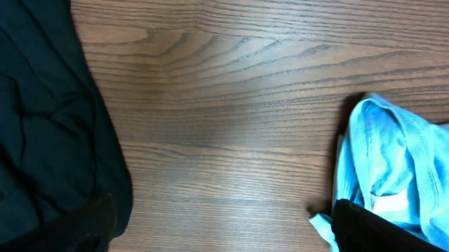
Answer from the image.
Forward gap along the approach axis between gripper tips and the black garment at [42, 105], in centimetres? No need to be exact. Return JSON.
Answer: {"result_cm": 15}
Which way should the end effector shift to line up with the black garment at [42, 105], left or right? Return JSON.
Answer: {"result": "left"}
